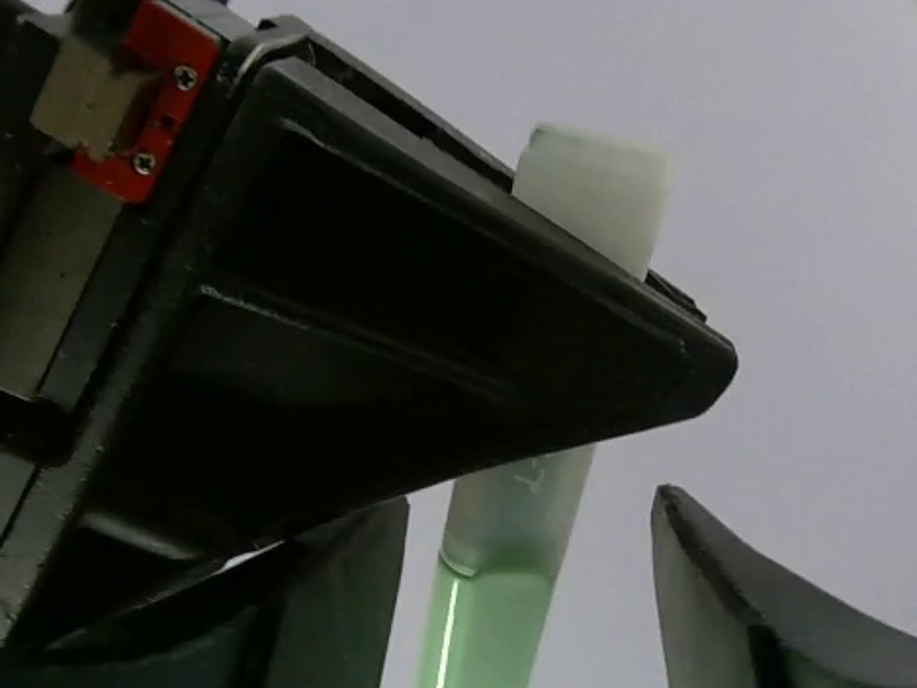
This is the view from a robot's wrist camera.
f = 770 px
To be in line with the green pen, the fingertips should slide 11 mm right.
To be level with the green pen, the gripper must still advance 7 mm.
